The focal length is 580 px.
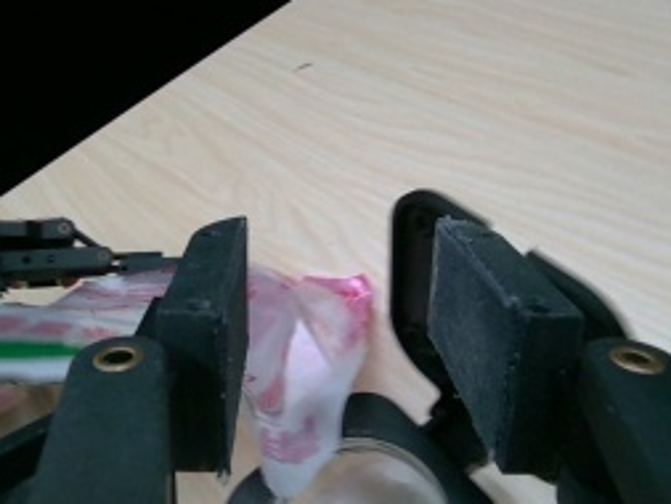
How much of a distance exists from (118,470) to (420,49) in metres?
0.483

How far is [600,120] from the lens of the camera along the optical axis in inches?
15.26

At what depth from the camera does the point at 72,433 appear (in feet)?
0.181

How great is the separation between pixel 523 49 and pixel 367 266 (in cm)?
23.6

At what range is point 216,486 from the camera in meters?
0.281

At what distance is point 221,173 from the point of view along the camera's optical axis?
1.425 feet

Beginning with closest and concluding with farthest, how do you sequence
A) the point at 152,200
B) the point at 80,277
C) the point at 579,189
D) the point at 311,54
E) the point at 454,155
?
the point at 80,277
the point at 579,189
the point at 454,155
the point at 152,200
the point at 311,54

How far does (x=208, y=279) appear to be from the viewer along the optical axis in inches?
3.13

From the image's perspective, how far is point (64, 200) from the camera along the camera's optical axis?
0.457 meters

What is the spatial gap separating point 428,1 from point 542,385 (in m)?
0.526

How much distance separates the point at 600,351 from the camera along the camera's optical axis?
0.073 m

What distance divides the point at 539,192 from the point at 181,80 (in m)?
0.349

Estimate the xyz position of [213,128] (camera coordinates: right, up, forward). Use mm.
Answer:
(-103, 104, 474)

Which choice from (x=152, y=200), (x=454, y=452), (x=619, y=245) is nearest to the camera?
(x=454, y=452)

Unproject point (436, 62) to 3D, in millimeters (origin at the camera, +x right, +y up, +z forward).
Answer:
(81, 154, 469)

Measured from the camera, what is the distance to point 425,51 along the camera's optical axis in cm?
48.2

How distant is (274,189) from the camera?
0.410m

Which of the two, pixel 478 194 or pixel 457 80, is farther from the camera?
pixel 457 80

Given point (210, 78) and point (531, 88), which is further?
point (210, 78)

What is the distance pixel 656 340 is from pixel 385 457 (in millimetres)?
163

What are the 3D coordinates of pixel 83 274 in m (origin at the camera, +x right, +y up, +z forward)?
(-0.121, -0.011, 0.268)

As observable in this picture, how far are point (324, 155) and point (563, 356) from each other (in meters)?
0.361

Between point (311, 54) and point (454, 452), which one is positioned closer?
point (454, 452)
